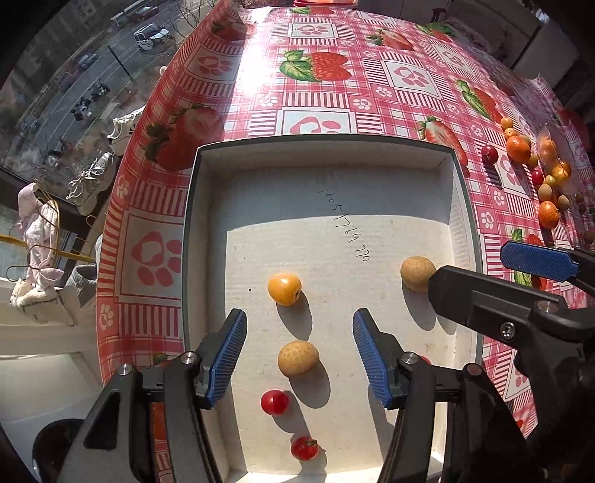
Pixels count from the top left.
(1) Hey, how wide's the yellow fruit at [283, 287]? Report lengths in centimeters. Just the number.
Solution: 2.1
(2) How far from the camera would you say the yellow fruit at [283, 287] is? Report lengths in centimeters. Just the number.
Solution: 14.5
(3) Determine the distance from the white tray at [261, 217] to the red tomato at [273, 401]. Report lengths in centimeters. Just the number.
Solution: 13.6
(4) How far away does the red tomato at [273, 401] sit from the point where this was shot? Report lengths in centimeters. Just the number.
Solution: 13.5
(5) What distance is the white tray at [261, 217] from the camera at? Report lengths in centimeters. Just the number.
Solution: 17.2
